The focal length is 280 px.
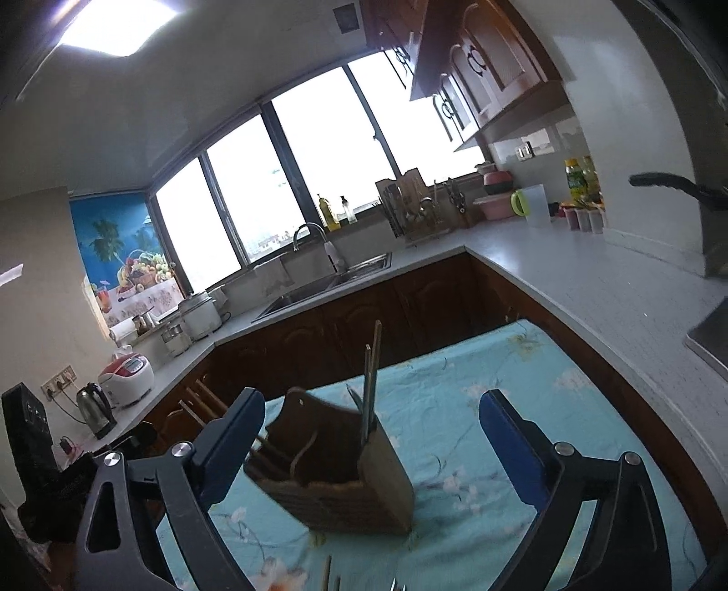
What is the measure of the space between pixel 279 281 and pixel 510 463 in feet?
6.271

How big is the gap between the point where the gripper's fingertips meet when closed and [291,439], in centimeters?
20.8

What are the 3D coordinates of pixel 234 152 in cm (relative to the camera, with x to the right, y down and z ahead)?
(-105.5, -123.9, 174.0)

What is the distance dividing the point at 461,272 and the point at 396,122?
121.8 centimetres

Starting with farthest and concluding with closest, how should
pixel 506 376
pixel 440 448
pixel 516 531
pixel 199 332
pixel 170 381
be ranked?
pixel 199 332, pixel 170 381, pixel 506 376, pixel 440 448, pixel 516 531

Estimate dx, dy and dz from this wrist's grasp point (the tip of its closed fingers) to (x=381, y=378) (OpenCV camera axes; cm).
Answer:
(2.2, 9.8, 42.7)

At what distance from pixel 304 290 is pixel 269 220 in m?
0.674

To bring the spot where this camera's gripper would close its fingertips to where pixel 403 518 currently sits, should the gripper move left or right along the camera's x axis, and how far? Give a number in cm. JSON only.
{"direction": "right", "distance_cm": 3.5}

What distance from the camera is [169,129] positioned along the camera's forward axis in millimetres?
1257

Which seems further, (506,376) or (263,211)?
(263,211)

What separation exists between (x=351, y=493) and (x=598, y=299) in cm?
48.9

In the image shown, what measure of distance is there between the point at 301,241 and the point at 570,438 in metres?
1.784

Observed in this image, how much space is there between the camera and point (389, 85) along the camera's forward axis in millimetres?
1491

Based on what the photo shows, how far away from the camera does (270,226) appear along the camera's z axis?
1931 millimetres

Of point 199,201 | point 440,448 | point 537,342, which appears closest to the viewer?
point 440,448

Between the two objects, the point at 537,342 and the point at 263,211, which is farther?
the point at 263,211

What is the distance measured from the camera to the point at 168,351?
1.584 metres

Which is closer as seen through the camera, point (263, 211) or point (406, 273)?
point (406, 273)

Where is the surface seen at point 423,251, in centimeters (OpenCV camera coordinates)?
(26.2, -29.8, 133.4)

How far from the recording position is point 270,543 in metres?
0.265

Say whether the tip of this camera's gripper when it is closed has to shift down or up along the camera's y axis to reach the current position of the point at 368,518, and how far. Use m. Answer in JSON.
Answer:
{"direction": "down", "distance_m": 0.178}

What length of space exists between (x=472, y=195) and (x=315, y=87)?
138.4 centimetres

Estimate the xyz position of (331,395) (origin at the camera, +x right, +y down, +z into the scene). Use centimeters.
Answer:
(-8.1, 17.6, 57.3)

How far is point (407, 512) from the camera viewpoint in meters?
0.253

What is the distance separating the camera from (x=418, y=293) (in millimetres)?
1241

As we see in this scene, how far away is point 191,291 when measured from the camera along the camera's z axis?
212.2cm

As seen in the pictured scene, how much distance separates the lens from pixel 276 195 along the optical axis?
6.063 ft
